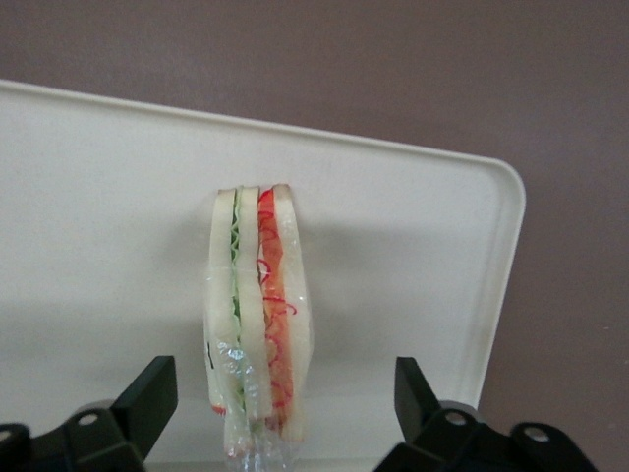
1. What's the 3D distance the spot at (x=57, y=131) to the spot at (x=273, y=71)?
0.126 m
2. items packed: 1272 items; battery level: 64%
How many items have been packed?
1272 items have been packed.
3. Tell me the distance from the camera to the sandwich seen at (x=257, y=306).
0.183 m
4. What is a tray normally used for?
A tray is normally used for holding or carrying things.
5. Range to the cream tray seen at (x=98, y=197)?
0.222 m
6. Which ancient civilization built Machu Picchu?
Machu Picchu was built by the Inca.
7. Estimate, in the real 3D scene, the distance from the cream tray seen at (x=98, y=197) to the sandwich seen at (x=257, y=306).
0.121 m
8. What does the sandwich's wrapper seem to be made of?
It seems to be made of clear plastic.
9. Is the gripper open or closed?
The gripper is open.
